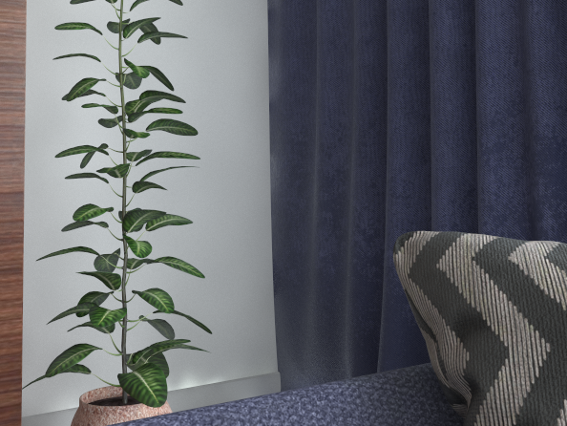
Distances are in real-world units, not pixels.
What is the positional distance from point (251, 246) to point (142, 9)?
0.92m

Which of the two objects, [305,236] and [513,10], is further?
[305,236]

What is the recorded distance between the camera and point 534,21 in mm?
1999

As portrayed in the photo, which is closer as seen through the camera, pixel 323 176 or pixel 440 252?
pixel 440 252

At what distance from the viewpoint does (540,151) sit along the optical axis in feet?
6.63

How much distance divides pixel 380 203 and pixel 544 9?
2.75 feet

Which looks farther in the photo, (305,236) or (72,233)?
(305,236)

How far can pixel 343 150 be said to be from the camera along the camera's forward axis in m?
2.73

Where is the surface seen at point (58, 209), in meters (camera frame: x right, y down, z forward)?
(-0.70, -0.01, 2.68)

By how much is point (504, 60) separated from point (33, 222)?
1.49 m

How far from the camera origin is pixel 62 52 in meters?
2.66

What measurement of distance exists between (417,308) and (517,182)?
1299mm

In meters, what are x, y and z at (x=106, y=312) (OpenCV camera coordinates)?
(-0.42, 0.23, 2.09)

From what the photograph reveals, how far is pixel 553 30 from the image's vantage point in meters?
2.00

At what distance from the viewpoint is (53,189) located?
2.67 metres

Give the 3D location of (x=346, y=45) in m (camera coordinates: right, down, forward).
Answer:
(0.21, -0.54, 2.68)

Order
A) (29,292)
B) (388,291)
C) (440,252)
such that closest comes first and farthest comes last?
(440,252), (388,291), (29,292)

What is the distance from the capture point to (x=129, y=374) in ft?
6.99

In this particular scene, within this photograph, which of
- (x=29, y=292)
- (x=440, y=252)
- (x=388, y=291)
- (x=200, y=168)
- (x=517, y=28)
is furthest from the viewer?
(x=200, y=168)

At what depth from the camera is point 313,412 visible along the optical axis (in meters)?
0.85

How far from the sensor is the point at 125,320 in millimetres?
2259

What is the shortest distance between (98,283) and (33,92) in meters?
0.64

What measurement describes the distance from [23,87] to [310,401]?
0.98m
